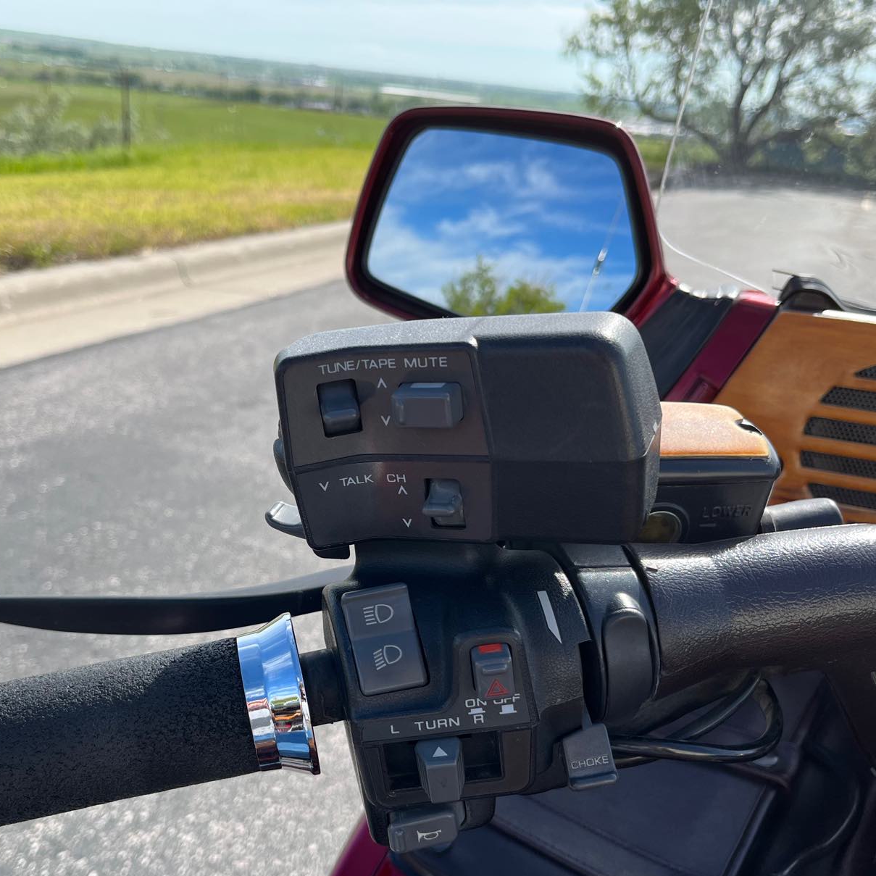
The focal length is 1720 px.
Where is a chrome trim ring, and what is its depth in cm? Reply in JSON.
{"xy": [277, 698], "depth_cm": 43.9}
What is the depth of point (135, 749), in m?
0.442
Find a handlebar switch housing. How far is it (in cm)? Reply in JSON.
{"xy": [461, 678], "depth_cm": 44.6}
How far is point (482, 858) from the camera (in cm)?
64.7
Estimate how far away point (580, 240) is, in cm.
91.5
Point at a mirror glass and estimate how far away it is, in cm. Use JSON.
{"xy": [505, 226], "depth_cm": 96.0}
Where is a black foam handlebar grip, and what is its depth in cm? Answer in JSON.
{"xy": [32, 748], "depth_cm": 43.6}
